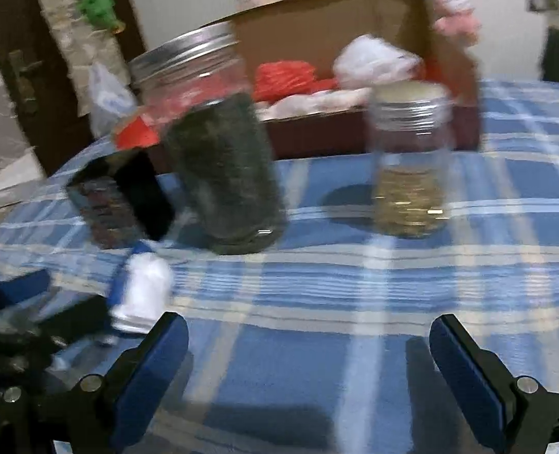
- Depth reading at pixel (351, 135)? Use centimetres. Roughly is fine. Leave out the unit.
= 24
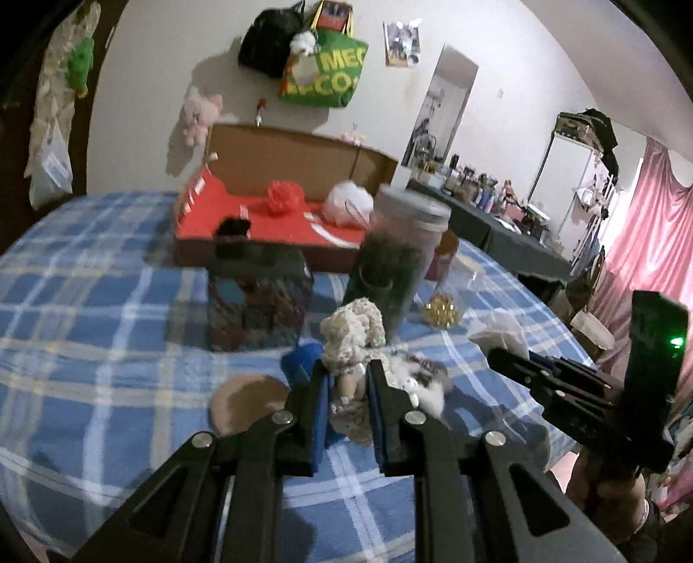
- Depth reading at pixel (477, 124)? Use centimetres. Roughly is fine. Leave out the unit.
= 129
